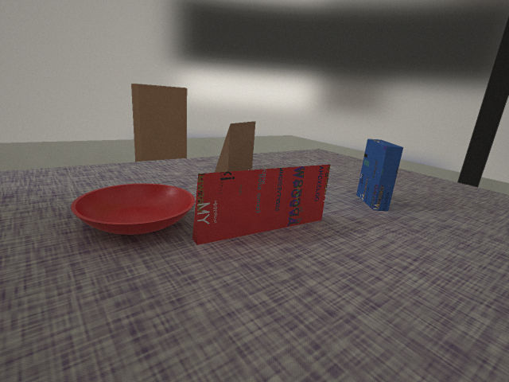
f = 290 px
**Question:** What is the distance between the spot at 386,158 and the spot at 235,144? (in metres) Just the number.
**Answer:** 0.203

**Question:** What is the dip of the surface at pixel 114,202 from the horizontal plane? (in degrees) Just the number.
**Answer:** 39

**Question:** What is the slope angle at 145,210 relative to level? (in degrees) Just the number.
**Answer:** 1

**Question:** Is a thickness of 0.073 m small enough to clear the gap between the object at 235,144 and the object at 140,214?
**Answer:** Yes

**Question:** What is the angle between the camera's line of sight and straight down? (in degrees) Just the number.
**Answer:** 72

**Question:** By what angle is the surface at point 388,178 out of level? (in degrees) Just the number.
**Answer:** 90

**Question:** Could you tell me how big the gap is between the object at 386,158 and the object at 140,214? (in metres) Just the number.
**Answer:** 0.207

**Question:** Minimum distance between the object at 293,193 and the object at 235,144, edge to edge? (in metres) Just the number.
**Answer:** 0.155

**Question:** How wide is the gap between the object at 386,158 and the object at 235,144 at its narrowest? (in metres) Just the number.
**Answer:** 0.175

